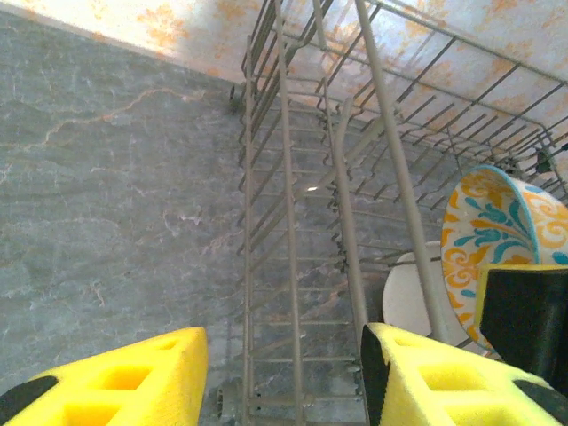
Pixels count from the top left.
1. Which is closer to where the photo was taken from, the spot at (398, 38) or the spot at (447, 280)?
The spot at (447, 280)
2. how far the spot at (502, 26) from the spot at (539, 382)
Roughly 0.492 metres
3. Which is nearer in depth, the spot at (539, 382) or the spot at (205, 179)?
The spot at (539, 382)
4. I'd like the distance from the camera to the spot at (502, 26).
Roughly 0.417 metres
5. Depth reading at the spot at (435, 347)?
Roughly 0.075 metres
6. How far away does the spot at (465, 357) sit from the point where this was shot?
Roughly 0.070 metres
